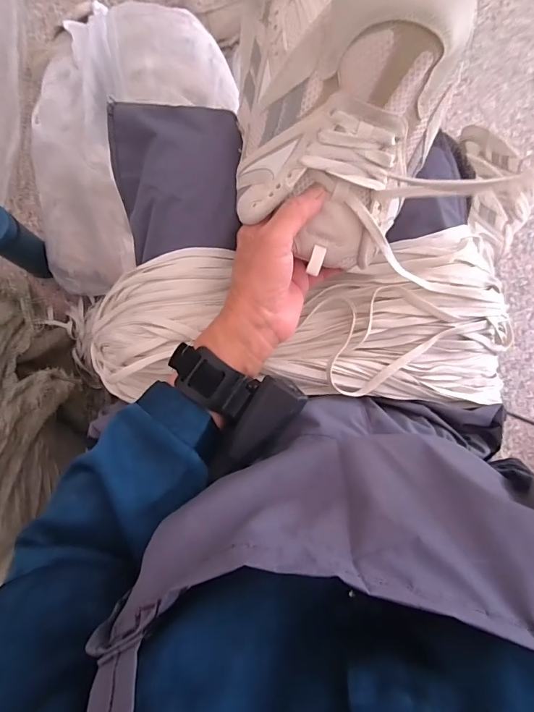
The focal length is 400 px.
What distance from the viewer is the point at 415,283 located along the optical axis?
35.0cm

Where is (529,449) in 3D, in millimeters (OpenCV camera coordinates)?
(586, 209, 900)

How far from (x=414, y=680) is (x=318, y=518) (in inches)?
3.14

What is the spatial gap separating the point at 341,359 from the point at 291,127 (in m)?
0.186

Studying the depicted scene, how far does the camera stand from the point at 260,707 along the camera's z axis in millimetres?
163

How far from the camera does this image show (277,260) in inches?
11.14

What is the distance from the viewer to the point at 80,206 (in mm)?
615

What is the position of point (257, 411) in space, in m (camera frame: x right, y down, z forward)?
(-0.007, 0.040, 0.294)

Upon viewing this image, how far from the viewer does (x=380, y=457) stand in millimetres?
275

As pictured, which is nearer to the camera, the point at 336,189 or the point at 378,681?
the point at 378,681

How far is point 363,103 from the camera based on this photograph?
0.868 feet

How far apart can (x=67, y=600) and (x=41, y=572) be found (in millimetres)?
32

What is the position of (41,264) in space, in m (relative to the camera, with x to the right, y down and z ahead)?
(-0.397, -0.161, 0.711)

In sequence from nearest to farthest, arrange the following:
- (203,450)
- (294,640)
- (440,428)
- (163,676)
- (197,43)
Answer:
(163,676), (294,640), (203,450), (440,428), (197,43)

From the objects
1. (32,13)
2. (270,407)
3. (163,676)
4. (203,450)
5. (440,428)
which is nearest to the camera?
(163,676)

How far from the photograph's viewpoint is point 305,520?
224 mm

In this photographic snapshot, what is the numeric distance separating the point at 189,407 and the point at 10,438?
0.331m

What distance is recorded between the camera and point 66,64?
0.606 metres

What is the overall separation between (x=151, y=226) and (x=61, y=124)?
39.6cm

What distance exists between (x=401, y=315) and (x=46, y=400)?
19.00 inches

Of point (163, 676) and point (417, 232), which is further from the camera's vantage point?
point (417, 232)

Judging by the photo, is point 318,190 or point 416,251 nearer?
point 318,190

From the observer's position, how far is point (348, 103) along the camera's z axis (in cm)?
26.7
